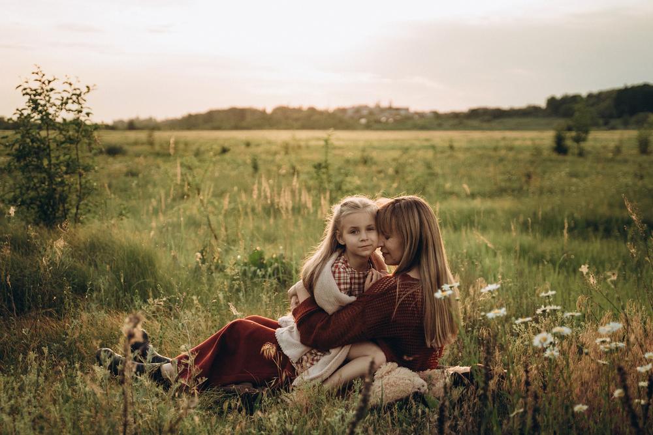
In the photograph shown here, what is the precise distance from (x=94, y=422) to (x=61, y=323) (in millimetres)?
1736

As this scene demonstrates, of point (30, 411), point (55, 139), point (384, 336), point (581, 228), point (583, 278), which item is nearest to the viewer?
point (30, 411)

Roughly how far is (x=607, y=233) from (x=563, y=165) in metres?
16.6

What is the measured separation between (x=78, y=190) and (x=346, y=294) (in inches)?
173

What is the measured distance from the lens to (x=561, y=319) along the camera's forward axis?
3.64 m

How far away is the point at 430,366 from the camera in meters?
3.18

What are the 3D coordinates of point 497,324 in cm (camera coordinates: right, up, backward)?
(134, -84, -400)

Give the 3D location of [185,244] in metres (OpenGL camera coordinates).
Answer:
(-1.66, -0.32, -6.00)

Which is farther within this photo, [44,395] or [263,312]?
[263,312]

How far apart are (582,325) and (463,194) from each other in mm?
9507

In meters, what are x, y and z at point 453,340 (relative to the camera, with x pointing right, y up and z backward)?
(0.77, -0.75, -3.10)

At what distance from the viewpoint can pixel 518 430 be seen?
7.55ft

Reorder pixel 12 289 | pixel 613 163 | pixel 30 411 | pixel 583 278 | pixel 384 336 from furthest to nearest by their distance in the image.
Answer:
pixel 613 163
pixel 583 278
pixel 12 289
pixel 384 336
pixel 30 411

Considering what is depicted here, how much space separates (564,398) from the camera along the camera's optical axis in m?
2.54

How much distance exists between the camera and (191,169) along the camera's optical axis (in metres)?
6.29

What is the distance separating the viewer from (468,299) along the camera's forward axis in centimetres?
409

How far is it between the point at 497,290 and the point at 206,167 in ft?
11.7

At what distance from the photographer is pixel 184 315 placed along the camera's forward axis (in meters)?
3.94

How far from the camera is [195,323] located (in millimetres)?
3830

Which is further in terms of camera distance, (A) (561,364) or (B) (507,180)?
(B) (507,180)

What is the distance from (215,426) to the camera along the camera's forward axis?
2.65m

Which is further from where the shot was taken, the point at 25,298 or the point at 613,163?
the point at 613,163

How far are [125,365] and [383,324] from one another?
60.1 inches
